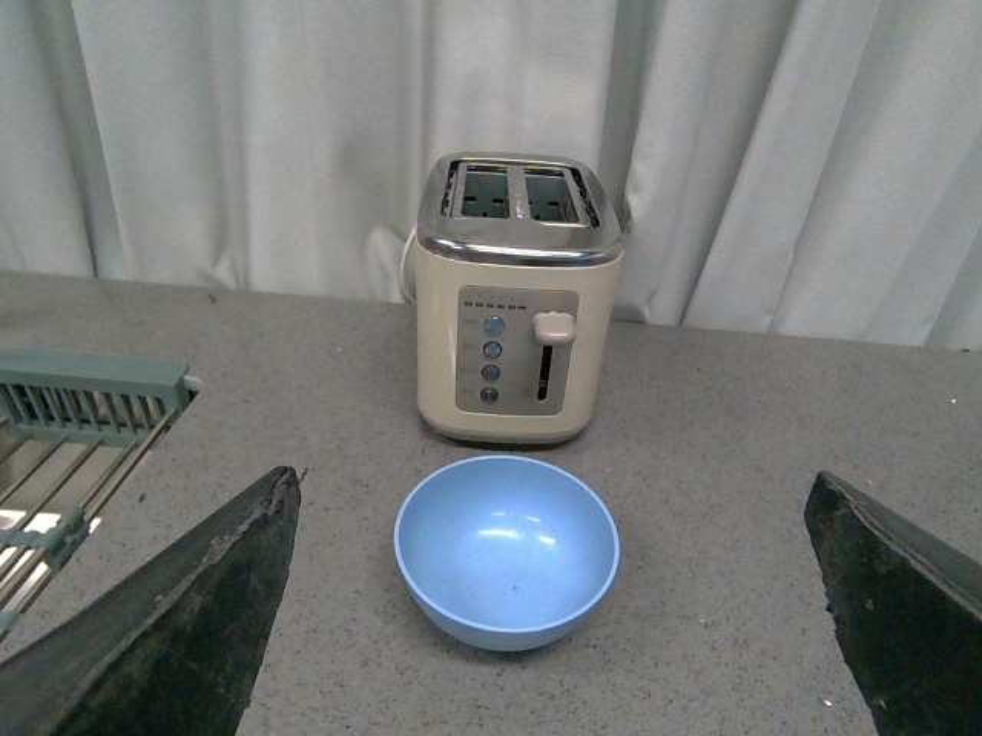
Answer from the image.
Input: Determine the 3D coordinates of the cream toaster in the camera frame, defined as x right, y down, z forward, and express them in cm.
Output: [1.6, -8.3, 41.6]
